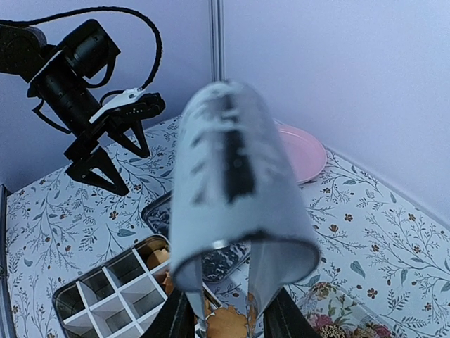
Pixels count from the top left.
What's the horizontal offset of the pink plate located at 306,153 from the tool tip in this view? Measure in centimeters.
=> 17.5 cm right.
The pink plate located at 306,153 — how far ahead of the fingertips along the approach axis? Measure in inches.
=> 15.7 in.
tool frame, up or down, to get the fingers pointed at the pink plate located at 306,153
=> Down.
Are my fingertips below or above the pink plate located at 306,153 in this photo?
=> Below.
